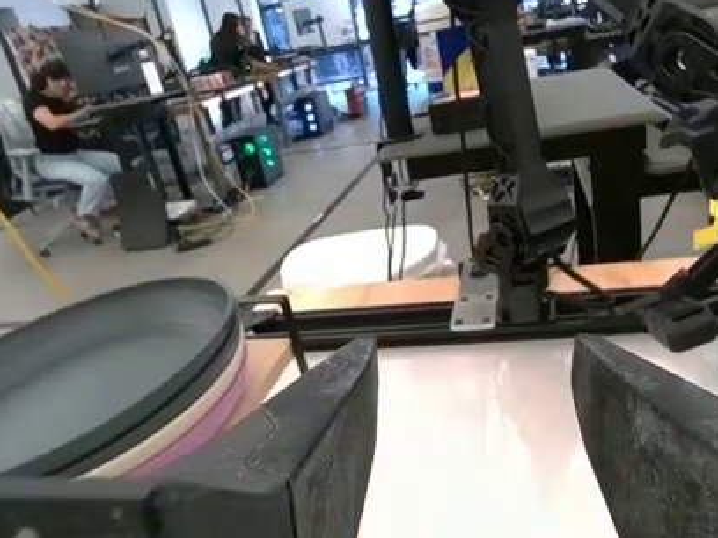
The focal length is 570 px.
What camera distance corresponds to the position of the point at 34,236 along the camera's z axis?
4488 mm

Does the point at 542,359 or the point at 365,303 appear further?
the point at 365,303

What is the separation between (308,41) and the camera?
5.219 metres

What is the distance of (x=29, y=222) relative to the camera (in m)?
4.759

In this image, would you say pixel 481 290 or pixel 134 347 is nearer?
pixel 134 347

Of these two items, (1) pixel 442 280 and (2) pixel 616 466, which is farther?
(1) pixel 442 280

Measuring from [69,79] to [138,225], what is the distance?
0.975 metres

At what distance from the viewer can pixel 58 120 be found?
384.2cm

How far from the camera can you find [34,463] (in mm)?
251

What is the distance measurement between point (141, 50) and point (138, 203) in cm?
103.0

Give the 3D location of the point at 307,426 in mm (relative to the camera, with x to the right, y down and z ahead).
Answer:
(-6, 19, 71)

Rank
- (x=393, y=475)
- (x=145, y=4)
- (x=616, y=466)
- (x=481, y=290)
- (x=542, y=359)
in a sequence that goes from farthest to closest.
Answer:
(x=145, y=4) → (x=481, y=290) → (x=542, y=359) → (x=393, y=475) → (x=616, y=466)

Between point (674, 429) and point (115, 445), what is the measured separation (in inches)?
10.03

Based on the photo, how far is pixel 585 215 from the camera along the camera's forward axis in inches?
36.39

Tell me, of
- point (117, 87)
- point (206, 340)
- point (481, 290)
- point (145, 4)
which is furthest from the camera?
point (145, 4)

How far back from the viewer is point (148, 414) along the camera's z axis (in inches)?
10.82

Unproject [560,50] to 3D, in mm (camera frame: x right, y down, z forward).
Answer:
(1139, -1238, 3100)

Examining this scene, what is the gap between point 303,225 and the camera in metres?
3.692

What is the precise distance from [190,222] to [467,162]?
340.3cm

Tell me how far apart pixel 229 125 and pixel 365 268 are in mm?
3786

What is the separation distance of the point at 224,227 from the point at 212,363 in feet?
12.475

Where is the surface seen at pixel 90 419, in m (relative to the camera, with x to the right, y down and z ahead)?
(-0.142, 0.081, 0.321)

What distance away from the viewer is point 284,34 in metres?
5.199
